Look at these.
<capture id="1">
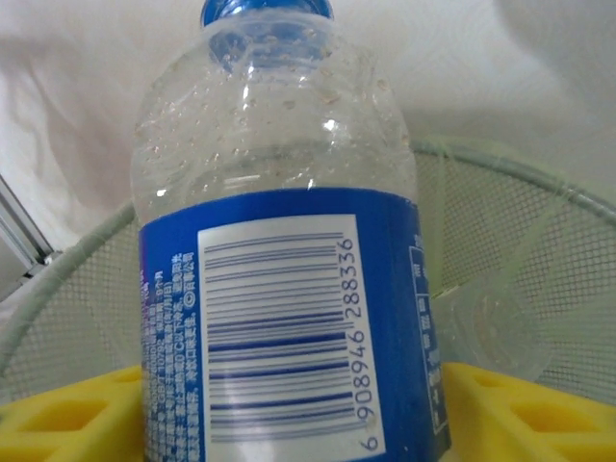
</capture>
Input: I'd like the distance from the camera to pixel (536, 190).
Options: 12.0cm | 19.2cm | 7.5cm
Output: 19.2cm
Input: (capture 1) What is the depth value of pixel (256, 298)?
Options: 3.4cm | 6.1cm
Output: 6.1cm
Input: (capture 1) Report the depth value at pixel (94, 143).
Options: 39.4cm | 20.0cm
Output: 39.4cm
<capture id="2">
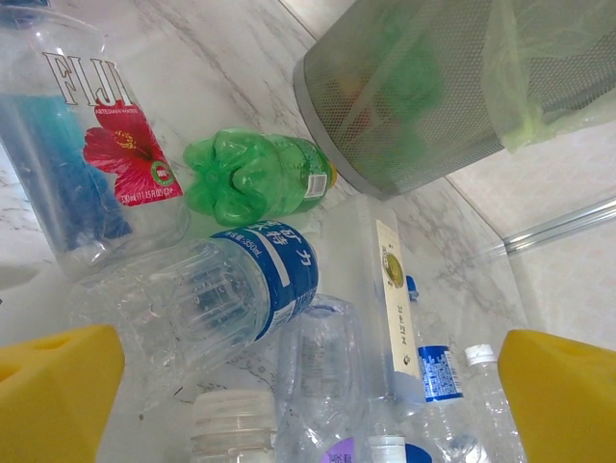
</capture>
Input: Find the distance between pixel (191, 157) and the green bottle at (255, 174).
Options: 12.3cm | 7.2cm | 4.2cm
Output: 4.2cm
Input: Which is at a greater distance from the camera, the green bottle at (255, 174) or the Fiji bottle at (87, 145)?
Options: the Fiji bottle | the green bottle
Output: the green bottle
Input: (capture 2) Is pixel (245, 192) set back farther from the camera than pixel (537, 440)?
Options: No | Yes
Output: Yes
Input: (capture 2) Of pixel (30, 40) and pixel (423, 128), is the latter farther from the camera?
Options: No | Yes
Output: Yes
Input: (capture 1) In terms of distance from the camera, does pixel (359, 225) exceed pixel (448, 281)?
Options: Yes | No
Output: No
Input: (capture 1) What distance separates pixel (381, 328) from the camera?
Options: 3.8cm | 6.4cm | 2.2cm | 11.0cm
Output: 6.4cm
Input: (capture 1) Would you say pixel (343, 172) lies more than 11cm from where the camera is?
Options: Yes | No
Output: No
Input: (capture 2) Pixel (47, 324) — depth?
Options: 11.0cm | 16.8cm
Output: 16.8cm
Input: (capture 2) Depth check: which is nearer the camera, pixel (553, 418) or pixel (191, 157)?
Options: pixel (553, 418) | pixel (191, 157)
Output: pixel (553, 418)
